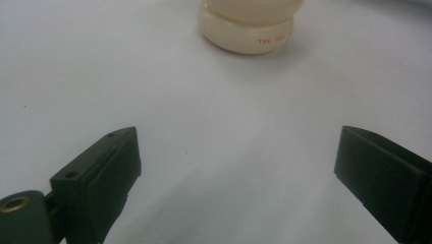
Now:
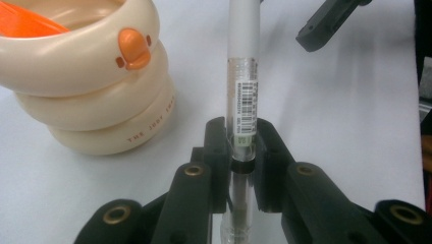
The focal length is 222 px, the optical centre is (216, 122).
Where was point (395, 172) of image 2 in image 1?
out of view
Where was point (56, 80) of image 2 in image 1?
out of view
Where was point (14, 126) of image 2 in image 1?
[164, 19]
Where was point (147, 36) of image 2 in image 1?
out of view
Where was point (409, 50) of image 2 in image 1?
out of view
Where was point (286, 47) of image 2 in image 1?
[386, 34]
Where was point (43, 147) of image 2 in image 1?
[184, 36]
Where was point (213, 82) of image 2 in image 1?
[318, 38]
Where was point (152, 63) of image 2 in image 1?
out of view
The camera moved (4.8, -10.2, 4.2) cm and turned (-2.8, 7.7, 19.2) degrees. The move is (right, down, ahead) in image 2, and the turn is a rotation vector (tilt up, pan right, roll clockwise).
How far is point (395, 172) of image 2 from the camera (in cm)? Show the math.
In image 1: out of view, so can't triangulate
Depth ≈ 16.9 cm
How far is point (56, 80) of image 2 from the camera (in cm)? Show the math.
In image 1: out of view, so can't triangulate
Depth ≈ 10.8 cm
